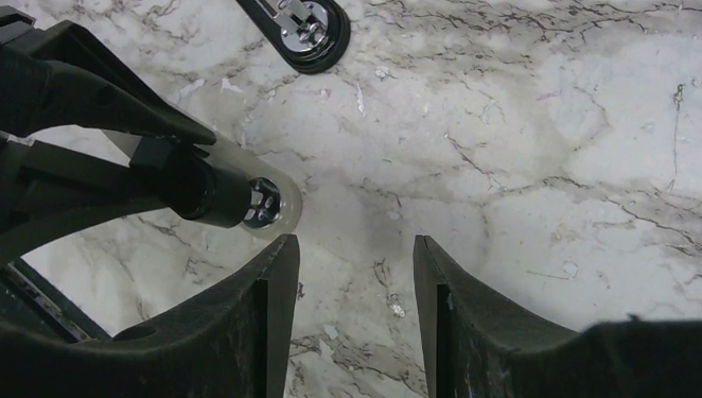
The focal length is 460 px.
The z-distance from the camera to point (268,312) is 4.4 in.
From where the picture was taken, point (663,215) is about 7.0 in away.
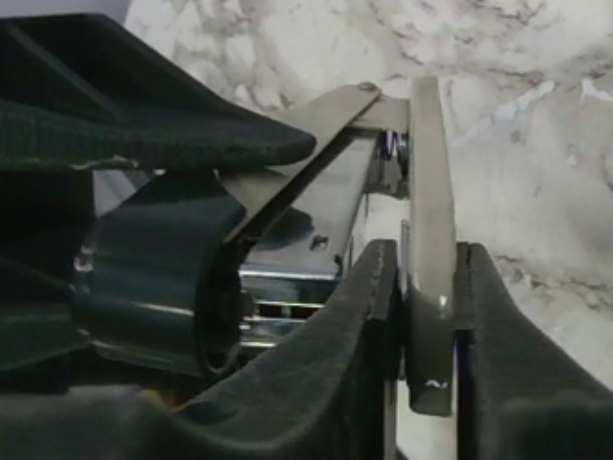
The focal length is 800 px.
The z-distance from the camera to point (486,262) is 5.0 in.
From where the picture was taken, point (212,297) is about 5.5 in away.
